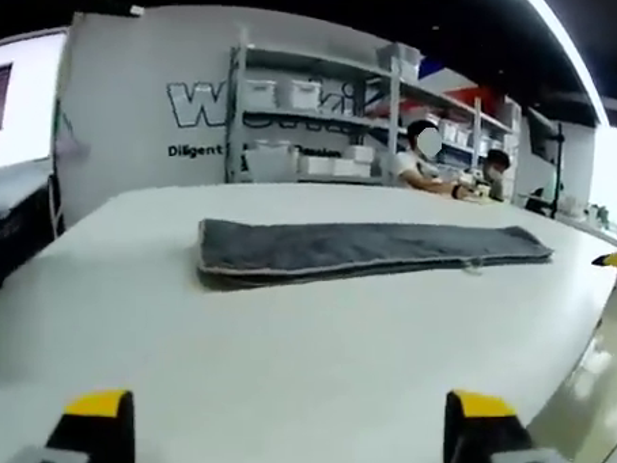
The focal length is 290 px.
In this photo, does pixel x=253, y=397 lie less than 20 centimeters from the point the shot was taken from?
yes

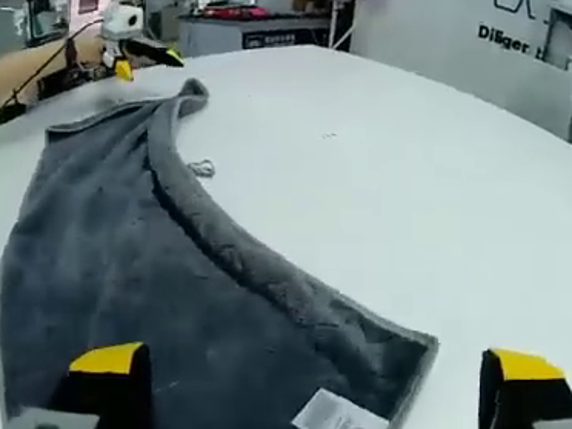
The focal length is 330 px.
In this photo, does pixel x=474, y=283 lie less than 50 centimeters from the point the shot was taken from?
yes

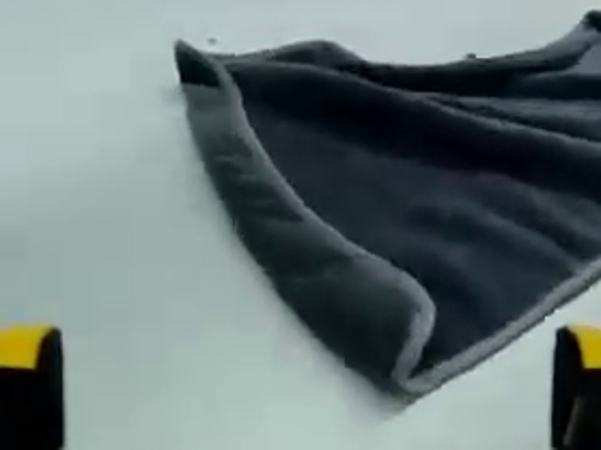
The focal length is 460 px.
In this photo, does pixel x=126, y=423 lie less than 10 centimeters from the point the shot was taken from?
no

